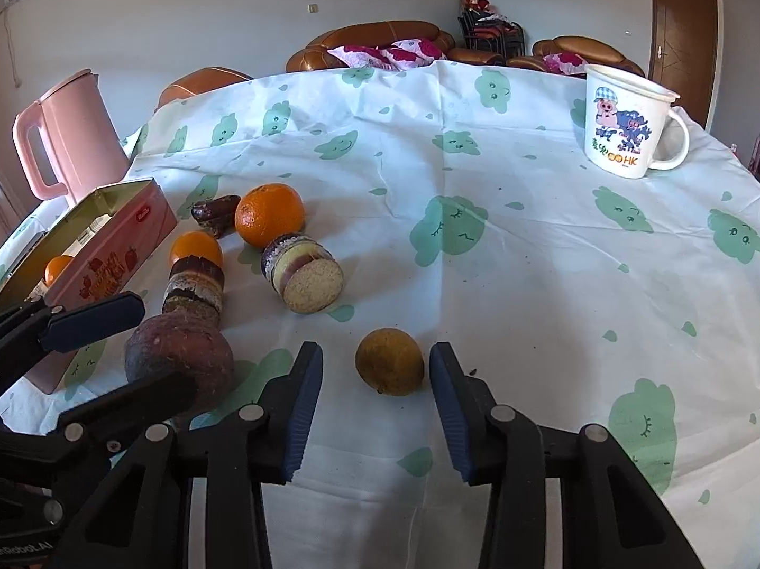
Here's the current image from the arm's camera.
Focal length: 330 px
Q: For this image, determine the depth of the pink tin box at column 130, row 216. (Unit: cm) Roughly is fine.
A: around 20 centimetres
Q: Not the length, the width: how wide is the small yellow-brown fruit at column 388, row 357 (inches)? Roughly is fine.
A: around 1 inch
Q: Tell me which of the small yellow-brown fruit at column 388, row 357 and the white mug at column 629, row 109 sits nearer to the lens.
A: the small yellow-brown fruit
